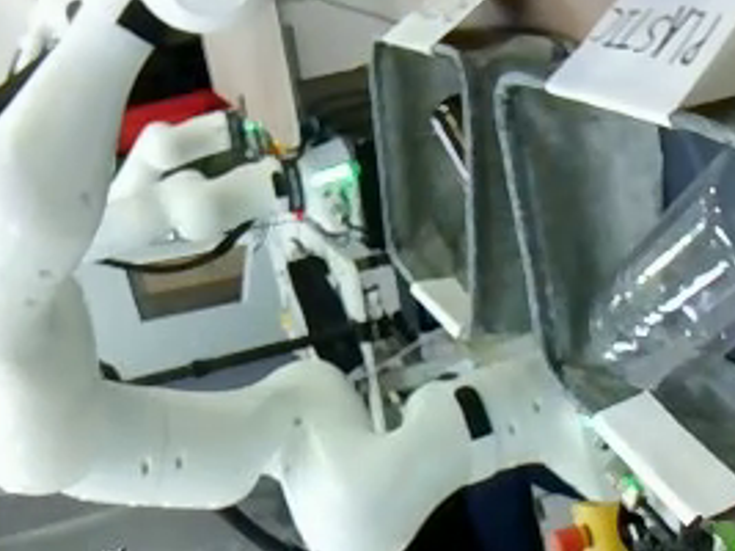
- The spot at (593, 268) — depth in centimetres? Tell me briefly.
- Estimated at 67.9 cm.
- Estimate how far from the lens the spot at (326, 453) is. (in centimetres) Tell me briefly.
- Roughly 89.8 cm from the viewpoint.
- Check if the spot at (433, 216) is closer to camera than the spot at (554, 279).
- No
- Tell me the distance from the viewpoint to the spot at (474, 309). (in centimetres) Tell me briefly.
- 74.4 cm.
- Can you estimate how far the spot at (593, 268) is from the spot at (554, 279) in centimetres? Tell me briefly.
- Straight line: 3.0 cm.
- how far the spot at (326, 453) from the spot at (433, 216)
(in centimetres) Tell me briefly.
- Around 25.6 cm, point to point.
